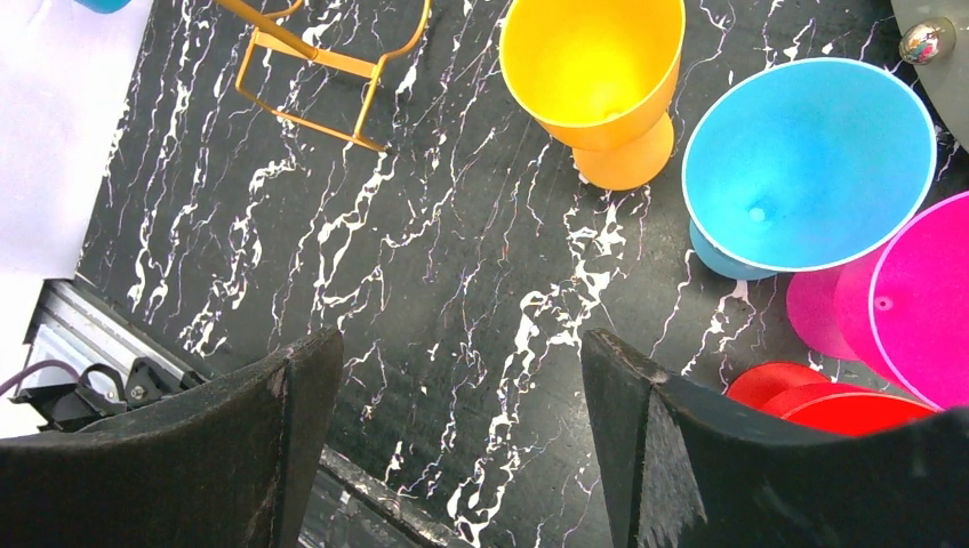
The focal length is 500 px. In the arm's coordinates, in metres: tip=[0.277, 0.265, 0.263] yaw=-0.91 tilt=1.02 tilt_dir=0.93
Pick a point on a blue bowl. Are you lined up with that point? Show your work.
Blue bowl: pixel (809, 162)
Going straight down, the gripper lands at: (602, 328)
Error right in the image ≈ 0.124 m
Error up in the image ≈ 0.085 m
Image right, in the arm's axes = (cos(yaw), sin(yaw)) = (cos(-0.91), sin(-0.91)) = (0.614, -0.790)
Image up, in the arm's axes = (-sin(yaw), cos(yaw)) = (0.790, 0.614)
Move = error right × image right + error up × image up = 0.124 × (0.614, -0.790) + 0.085 × (0.790, 0.614) = (0.143, -0.046) m
Goal = tip + move = (0.277, 0.265) + (0.143, -0.046) = (0.420, 0.219) m
Length of the move = √(0.143² + (-0.046)²) = 0.150 m
Lined up (within 0.02 m)? 0.150 ≥ 0.02, so no
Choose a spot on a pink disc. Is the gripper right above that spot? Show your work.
Pink disc: pixel (813, 285)
Going straight down, the gripper lands at: (602, 328)
Error right in the image ≈ 0.138 m
Error up in the image ≈ 0.027 m
Image right, in the arm's axes = (cos(yaw), sin(yaw)) = (cos(-0.91), sin(-0.91)) = (0.614, -0.790)
Image up, in the arm's axes = (-sin(yaw), cos(yaw)) = (0.790, 0.614)
Move = error right × image right + error up × image up = 0.138 × (0.614, -0.790) + 0.027 × (0.790, 0.614) = (0.106, -0.092) m
Goal = tip + move = (0.277, 0.265) + (0.106, -0.092) = (0.383, 0.173) m
Length of the move = √(0.106² + (-0.092)²) = 0.140 m
Lined up (within 0.02 m)? 0.140 ≥ 0.02, so no
